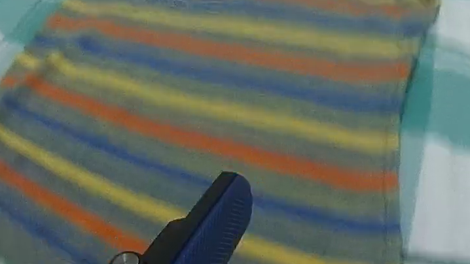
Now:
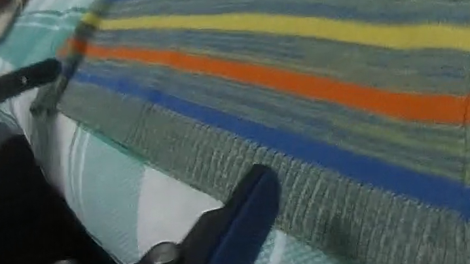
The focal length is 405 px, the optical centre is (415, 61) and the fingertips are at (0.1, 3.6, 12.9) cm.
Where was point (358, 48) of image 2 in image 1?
out of view
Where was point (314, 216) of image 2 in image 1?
out of view
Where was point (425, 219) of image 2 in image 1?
out of view
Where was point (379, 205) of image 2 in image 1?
out of view
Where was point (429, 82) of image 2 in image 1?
out of view
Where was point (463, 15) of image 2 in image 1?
[373, 261]
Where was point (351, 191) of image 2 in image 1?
out of view
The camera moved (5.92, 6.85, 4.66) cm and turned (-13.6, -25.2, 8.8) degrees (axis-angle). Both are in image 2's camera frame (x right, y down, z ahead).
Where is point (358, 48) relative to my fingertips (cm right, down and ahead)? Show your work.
Same point in image 1: out of view, so can't triangulate
Estimated depth ≈ 15.8 cm
Right of the camera = (x − centre x) × depth ÷ focal length = (358 − 415) × 15.8 ÷ 405 = -2.2 cm
Down from the camera = (y − centre y) × depth ÷ focal length = (48 − 61) × 15.8 ÷ 405 = -0.5 cm
Offset = (right, down, depth) − fingertips = (-2.2, -0.5, 15.8) − (0.1, 3.6, 12.9) = (-2.3, -4.1, 2.9) cm
Between the fingers? no
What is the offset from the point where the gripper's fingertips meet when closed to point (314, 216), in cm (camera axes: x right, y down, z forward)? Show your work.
Same point in image 1: out of view, so can't triangulate
Estimated depth ≈ 12.7 cm
Right of the camera ≈ -3.4 cm
Down from the camera ≈ 5.3 cm
Offset = (right, down, depth) − fingertips = (-3.4, 5.3, 12.7) − (0.1, 3.6, 12.9) = (-3.5, 1.7, -0.2) cm
Between the fingers? maybe
